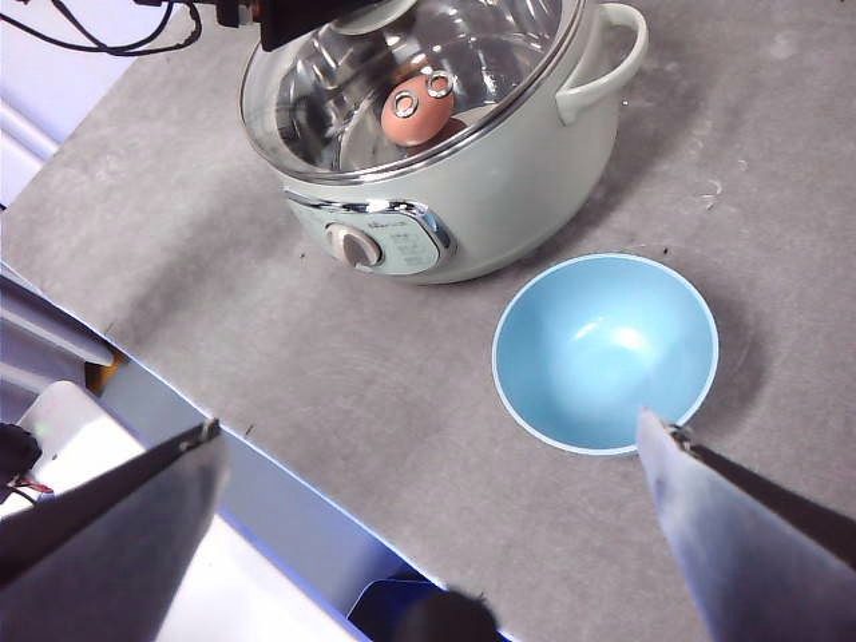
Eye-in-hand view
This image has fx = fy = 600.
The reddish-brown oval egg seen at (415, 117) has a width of 4 centimeters.
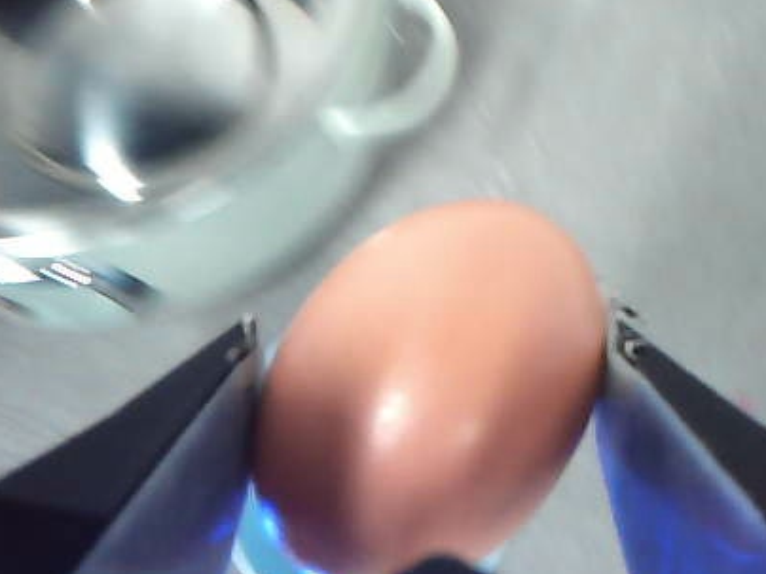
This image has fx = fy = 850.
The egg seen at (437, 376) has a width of 4 centimeters.
